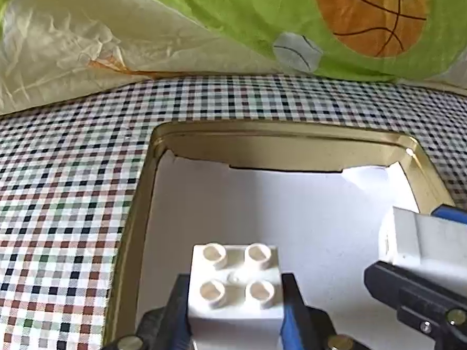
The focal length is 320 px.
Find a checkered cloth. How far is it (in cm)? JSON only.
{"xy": [8, 237], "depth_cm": 20.2}
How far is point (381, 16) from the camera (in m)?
0.278
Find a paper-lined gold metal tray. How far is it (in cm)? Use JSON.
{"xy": [281, 138], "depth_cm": 22.9}
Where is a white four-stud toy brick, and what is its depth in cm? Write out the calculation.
Position in the image: (234, 300)
Opposite edges: (188, 301), (283, 301)
Size in pixels = 283 - 188 = 95 px
Physical size: about 3.1 cm
Depth = focal length * physical size / size in pixels = 320 * 3.1 / 95 = 10.4 cm
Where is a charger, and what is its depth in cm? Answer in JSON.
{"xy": [428, 248], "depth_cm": 12.1}
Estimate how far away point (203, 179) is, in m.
0.231
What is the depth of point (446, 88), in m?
0.375
